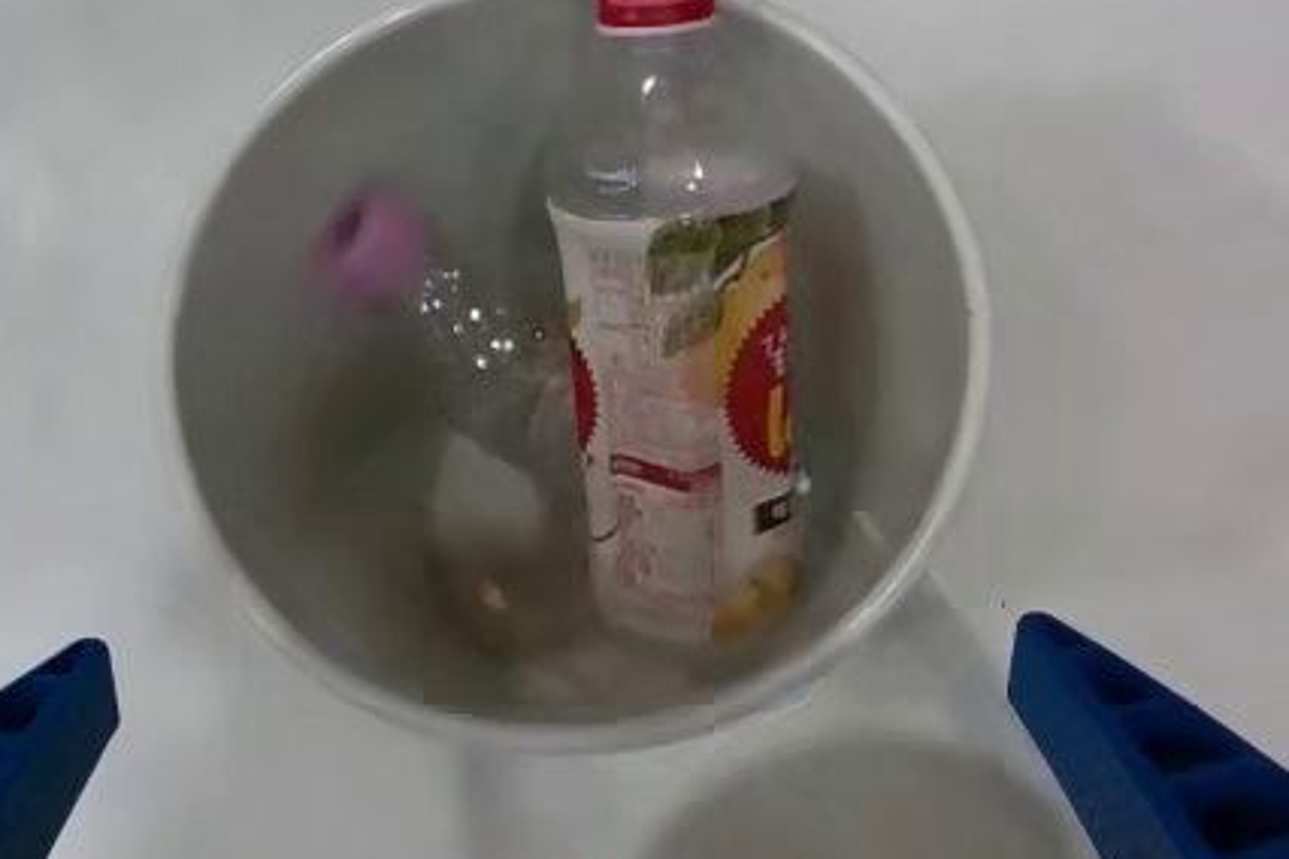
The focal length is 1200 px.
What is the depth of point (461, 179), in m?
0.38
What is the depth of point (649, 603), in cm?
35.4
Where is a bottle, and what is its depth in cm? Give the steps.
Position in the image: (673, 240)
Edge pixels: (566, 290), (784, 284)
Size in the image = sqrt((784 - 566)**2 + (290 - 284)**2) = 218 px
True size ~ 5.9 cm
Depth = focal length * true size / size in the image = 1200 * 5.9 / 218 = 32.5 cm
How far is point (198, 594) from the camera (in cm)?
50.6
